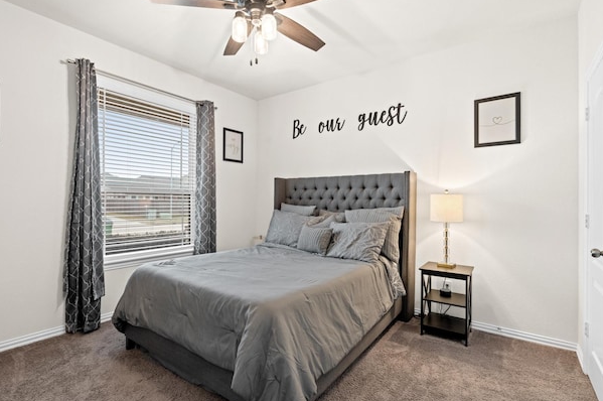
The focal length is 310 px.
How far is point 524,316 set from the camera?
108 inches

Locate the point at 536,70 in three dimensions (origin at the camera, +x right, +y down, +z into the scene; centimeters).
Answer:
(206, -114, 273)

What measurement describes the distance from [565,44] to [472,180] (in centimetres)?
131

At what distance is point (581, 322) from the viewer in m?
2.38

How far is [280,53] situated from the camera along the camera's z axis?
330cm

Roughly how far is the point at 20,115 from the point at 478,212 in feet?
13.6

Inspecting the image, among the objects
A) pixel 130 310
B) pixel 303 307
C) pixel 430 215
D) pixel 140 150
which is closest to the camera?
pixel 303 307

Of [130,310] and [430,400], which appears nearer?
[430,400]

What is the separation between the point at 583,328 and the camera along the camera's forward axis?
2.27 meters

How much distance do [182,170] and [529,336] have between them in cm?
401

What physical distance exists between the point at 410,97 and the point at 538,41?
1.15m

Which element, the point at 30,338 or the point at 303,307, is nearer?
the point at 303,307

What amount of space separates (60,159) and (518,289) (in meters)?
4.28

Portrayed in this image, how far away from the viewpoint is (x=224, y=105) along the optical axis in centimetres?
431

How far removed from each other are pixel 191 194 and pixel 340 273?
2490 millimetres

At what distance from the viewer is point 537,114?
271 cm

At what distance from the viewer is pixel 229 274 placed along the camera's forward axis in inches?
89.1

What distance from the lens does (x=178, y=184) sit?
3891mm

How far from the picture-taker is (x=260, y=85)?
13.8ft

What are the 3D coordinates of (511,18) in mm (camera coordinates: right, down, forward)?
(1779, -1537, 2630)

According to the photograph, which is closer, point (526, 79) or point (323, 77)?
point (526, 79)

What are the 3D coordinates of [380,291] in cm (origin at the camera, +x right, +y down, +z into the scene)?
(67, 77, 263)

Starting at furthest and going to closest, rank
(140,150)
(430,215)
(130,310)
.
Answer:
(140,150) > (430,215) > (130,310)
